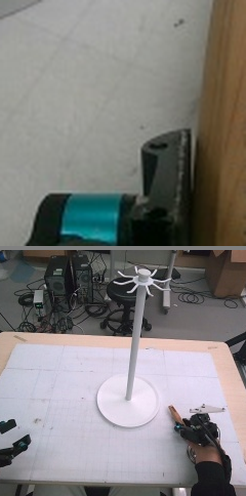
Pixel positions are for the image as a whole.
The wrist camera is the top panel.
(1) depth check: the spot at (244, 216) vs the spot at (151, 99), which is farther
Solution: the spot at (151, 99)
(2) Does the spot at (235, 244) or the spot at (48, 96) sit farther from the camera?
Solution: the spot at (48, 96)
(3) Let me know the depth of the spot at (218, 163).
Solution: ~3.2 inches
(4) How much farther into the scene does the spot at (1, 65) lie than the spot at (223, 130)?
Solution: ~2.2 inches
